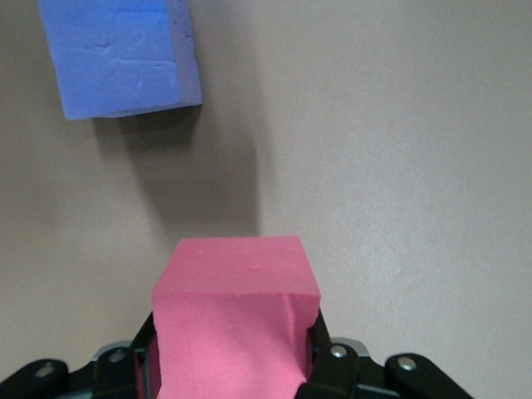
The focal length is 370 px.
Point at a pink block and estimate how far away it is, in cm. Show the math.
Position in the image: (237, 300)
Opposite edges: (154, 322), (313, 322)
Apparent size = 313 - 154 = 159 px
Actual size ≈ 5.6 cm
Distance = focal length * actual size / apparent size = 370 * 5.6 / 159 = 13.0 cm
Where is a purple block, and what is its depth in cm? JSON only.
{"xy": [119, 32], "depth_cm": 16.9}
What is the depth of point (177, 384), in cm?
12.8
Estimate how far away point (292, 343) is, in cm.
12.5
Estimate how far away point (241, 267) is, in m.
0.144
